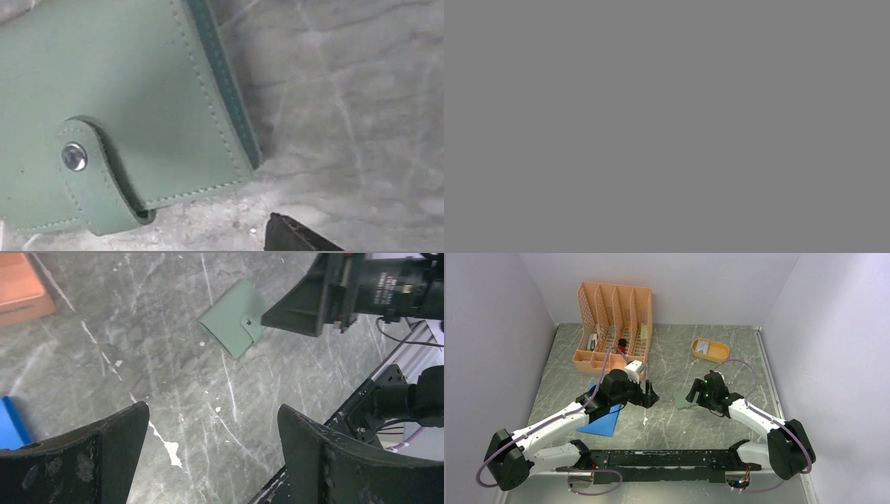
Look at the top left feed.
At what distance from the camera does the spot at pixel (x=238, y=76) appear? Answer in a sentence. The spot at pixel (x=238, y=76) appears at a camera distance of 170 mm.
What depth would a depth sensor at the camera report for the card holder seen at (x=98, y=94)? Answer in a sentence. The card holder seen at (x=98, y=94) sits 167 mm from the camera.
Is it the spot at pixel (x=64, y=199) or the grey marbled table seen at (x=417, y=51) that's farther from the camera? Answer in a sentence. Looking at the spot at pixel (x=64, y=199) and the grey marbled table seen at (x=417, y=51), the one further back is the spot at pixel (x=64, y=199).
Roughly how far is the spot at pixel (x=153, y=160) from the card holder seen at (x=98, y=94) in the actual scene? Answer in a sentence. The Euclidean distance from the spot at pixel (x=153, y=160) to the card holder seen at (x=98, y=94) measures 27 mm.
Guess how far the spot at pixel (x=356, y=149) is from the lens. Answer in a sentence. From where the picture was taken, the spot at pixel (x=356, y=149) is about 164 mm away.
